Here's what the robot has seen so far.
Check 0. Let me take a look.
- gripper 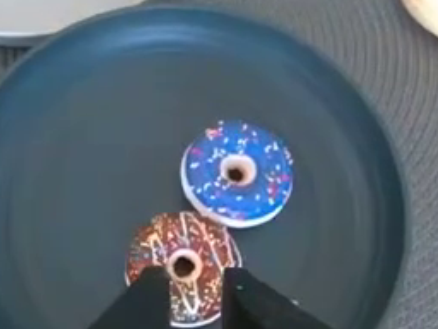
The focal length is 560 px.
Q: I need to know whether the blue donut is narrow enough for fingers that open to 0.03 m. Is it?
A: no
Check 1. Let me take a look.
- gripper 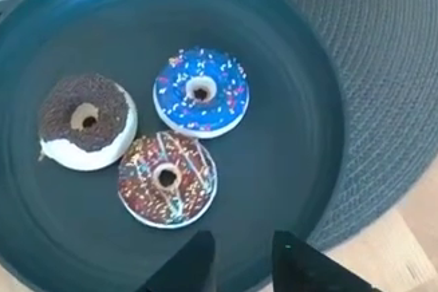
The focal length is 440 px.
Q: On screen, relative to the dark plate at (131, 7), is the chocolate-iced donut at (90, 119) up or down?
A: down
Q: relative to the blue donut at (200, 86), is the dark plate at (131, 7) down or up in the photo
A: up
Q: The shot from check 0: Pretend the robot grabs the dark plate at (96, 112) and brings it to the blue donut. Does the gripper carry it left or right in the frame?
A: right
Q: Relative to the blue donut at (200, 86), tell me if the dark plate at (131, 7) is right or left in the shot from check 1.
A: left
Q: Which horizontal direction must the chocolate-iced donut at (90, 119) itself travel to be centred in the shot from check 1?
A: right
